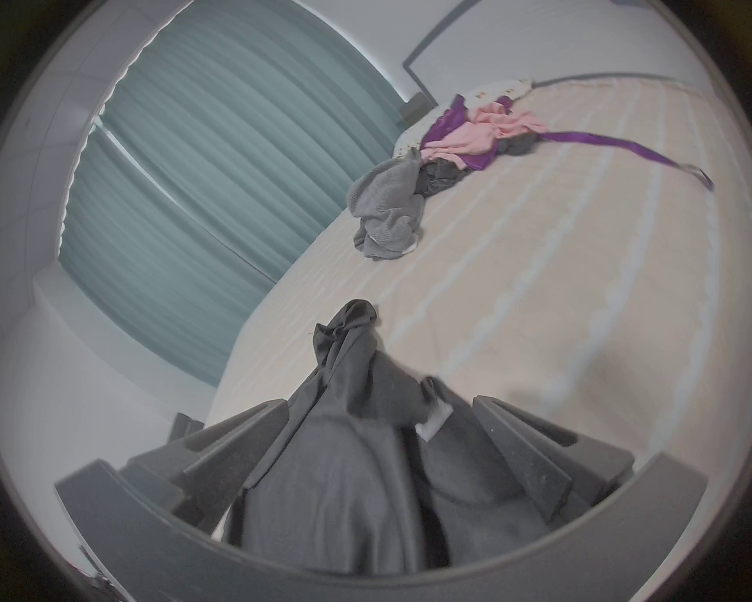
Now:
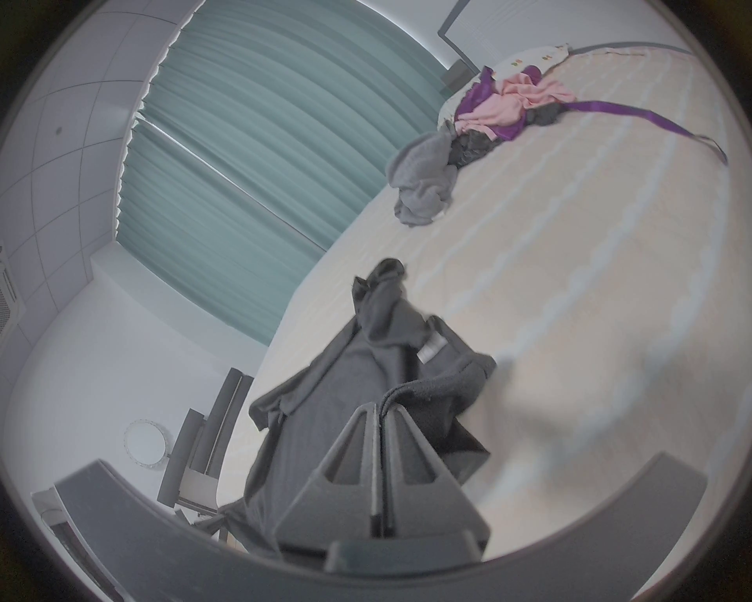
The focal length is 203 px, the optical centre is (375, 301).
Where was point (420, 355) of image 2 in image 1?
[420, 430]
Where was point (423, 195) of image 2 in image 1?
[393, 226]
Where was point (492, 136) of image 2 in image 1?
[462, 166]
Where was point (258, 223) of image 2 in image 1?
[204, 251]
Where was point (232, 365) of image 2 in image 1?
[178, 410]
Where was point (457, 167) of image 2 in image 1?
[424, 196]
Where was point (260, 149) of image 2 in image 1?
[211, 171]
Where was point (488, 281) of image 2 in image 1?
[492, 330]
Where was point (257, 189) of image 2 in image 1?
[204, 214]
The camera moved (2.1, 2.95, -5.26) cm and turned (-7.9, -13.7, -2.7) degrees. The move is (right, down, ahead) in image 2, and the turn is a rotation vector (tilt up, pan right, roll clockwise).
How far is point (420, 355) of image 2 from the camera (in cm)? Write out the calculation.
In image 1: (420, 430)
Lens distortion: too large to triangulate
Depth by eye ≈ 19.4 cm
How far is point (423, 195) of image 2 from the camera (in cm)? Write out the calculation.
In image 1: (393, 226)
Lens distortion: too large to triangulate
Depth by eye ≈ 31.9 cm
